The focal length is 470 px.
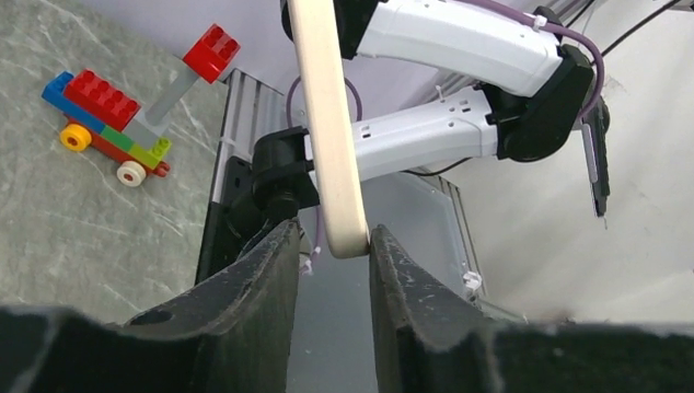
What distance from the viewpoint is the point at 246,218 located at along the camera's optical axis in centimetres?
54.9

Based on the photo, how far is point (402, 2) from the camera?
343 millimetres

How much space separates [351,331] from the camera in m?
0.627

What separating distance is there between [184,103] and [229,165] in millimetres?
109

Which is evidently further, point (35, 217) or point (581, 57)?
point (35, 217)

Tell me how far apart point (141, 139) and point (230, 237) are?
0.150m

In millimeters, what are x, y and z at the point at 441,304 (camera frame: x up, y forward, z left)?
(-19, 84, -17)

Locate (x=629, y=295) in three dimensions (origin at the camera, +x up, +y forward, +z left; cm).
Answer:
(-43.1, 206.0, -124.2)

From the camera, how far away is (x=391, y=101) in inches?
32.82

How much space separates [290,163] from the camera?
19.22 inches

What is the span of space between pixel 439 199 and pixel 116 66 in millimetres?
660

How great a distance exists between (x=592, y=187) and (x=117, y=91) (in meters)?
0.591

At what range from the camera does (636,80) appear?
1.035 metres

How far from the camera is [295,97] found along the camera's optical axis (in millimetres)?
820

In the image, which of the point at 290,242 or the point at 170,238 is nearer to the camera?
the point at 290,242

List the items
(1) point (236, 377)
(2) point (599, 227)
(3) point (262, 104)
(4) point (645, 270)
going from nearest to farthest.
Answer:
(1) point (236, 377)
(3) point (262, 104)
(2) point (599, 227)
(4) point (645, 270)

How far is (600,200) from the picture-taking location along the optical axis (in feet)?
2.040

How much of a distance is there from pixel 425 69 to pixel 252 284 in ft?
2.438

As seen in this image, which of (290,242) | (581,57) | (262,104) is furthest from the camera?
(262,104)

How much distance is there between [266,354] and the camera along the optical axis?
0.305ft

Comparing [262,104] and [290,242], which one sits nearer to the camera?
[290,242]

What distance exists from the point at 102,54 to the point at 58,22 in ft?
0.193

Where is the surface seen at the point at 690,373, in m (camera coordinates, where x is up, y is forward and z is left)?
(-0.012, 0.032, -0.024)
